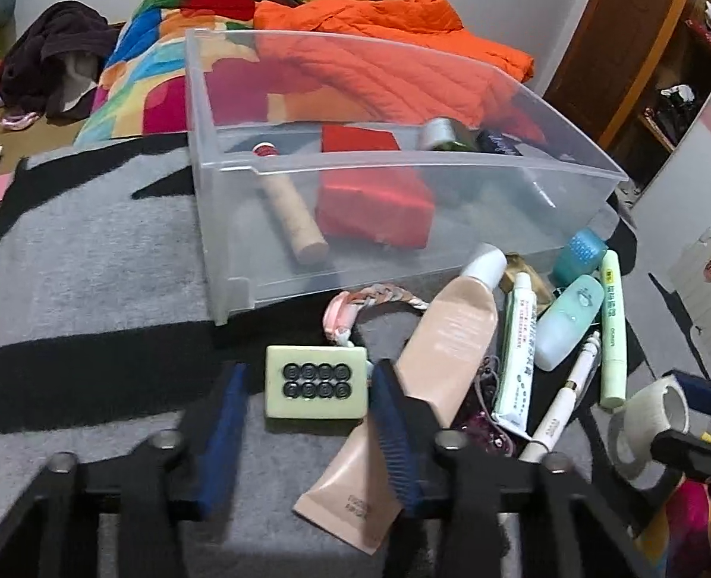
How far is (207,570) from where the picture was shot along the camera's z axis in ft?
0.273

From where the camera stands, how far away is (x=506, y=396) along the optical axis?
13.6 centimetres

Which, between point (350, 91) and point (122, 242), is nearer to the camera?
point (122, 242)

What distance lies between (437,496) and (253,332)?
3.95 inches

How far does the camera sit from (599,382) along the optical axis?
16.8 centimetres

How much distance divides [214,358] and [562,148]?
0.270 m

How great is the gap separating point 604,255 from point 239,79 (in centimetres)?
26.8

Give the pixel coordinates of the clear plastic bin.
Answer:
[429, 168]

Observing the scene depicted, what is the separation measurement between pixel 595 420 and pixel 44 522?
0.715 feet

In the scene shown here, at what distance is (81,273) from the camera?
0.427 ft

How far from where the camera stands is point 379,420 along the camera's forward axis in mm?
108

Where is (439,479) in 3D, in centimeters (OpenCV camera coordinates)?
(1.9, 4.1, 7.0)

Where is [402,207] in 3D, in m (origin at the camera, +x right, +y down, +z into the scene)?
(0.018, -0.030, 0.132)

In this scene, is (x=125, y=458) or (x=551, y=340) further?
(x=551, y=340)

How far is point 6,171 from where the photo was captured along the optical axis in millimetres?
446

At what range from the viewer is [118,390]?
10.9 centimetres

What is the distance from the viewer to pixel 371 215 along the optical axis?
12.9cm

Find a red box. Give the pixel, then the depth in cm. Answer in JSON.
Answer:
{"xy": [373, 204], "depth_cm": 12.4}

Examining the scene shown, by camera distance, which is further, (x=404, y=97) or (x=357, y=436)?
(x=404, y=97)
